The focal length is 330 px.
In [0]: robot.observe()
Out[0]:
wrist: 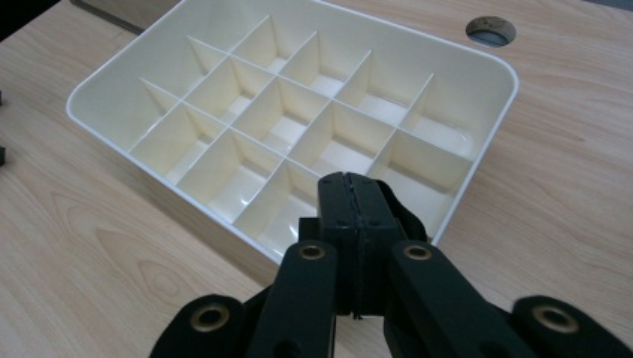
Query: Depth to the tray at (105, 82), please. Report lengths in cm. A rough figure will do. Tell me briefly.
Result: 27 centimeters, roughly.
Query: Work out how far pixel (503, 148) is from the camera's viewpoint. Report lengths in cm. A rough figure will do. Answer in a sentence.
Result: Its depth is about 28 centimeters.
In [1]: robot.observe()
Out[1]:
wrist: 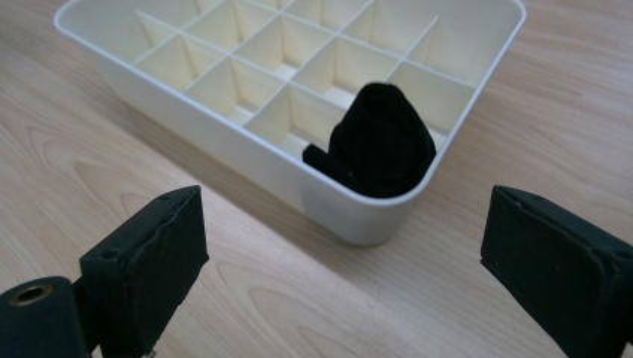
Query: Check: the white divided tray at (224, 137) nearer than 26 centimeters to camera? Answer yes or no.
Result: Yes.
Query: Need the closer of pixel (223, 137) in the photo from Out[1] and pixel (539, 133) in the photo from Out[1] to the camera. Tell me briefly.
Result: Going with pixel (223, 137) in the photo from Out[1].
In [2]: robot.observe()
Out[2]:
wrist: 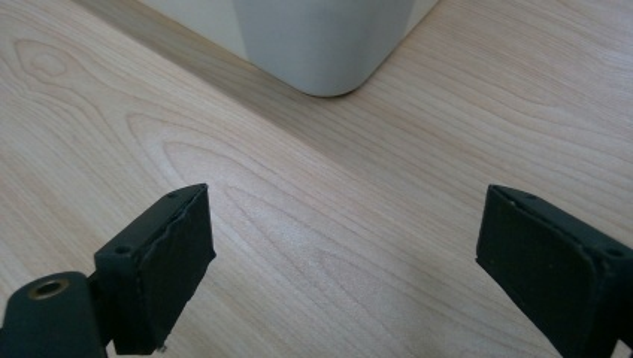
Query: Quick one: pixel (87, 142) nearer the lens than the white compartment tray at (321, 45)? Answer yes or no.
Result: No.
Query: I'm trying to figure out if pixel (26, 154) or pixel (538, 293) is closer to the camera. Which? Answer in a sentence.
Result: It looks like pixel (538, 293) is nearer.
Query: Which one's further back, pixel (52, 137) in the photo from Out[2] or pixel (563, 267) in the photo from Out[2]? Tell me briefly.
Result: Pixel (52, 137) in the photo from Out[2].
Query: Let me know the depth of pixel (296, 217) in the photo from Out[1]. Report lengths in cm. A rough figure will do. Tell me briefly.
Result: 23 centimeters.
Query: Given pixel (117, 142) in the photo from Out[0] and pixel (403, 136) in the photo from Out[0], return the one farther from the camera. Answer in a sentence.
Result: My answer is pixel (117, 142) in the photo from Out[0].
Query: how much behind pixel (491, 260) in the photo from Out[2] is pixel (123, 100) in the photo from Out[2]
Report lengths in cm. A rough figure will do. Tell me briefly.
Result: Around 8 centimeters, I think.
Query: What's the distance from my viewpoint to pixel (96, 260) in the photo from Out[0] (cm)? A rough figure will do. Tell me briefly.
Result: Roughly 27 centimeters from the viewpoint.
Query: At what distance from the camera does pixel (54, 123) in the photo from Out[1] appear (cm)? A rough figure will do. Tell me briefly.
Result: 29 centimeters or so.
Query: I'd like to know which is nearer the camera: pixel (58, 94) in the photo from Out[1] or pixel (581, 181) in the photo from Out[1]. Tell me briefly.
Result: Going with pixel (581, 181) in the photo from Out[1].
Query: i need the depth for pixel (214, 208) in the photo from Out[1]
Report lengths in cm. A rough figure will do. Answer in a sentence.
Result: Pixel (214, 208) in the photo from Out[1] sits about 24 centimeters away.
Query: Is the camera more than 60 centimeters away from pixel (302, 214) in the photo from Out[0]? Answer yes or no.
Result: No.
